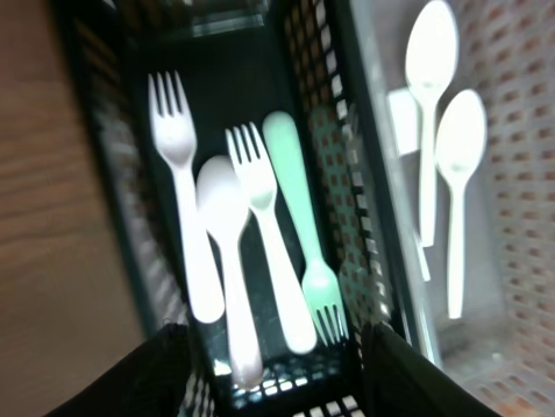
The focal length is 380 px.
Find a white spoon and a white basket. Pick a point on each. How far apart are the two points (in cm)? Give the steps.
White spoon: pixel (226, 256), depth ≈ 25.0 cm
White basket: pixel (548, 233), depth ≈ 24.7 cm
Difference across the image ≈ 21.3 cm
Depth difference = 25.0 − 24.7 = 0.3 cm
Straight-line distance = √(difference across the image² + depth difference²) = √(21.3² + 0.3²) = 21.3 cm
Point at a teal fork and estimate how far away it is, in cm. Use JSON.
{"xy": [303, 221], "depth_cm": 25.4}
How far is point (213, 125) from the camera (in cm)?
24.4
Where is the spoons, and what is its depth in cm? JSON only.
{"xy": [461, 136], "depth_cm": 27.4}
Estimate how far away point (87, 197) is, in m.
0.240
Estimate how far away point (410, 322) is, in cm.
18.9
